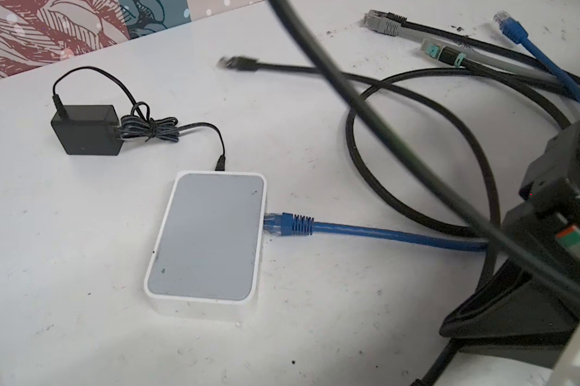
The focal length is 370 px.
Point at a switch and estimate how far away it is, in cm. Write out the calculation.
Position in the image: (207, 235)
Edges: (197, 318), (213, 170)
Apparent size = √((213 − 197)² + (318 − 170)²) = 149 px
Physical size ≈ 10.7 cm
Distance from the camera = focal length × physical size / apparent size = 370 × 10.7 / 149 = 26.6 cm
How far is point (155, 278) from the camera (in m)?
0.230
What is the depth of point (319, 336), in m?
0.223
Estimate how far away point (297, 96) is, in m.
0.363
